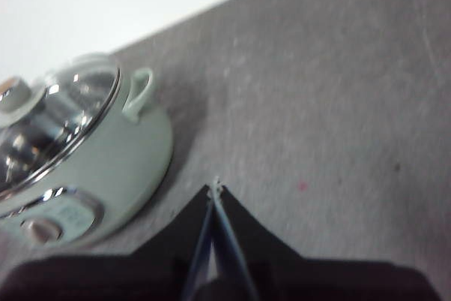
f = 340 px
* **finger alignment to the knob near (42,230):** 18.3 cm left / 15.8 cm down.
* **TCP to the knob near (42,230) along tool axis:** 18.7 cm.
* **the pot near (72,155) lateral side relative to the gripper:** Left.
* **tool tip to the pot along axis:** 20.4 cm.
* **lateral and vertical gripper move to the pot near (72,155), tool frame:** 14.6 cm left / 7.9 cm down.
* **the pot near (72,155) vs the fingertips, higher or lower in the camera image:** Higher.
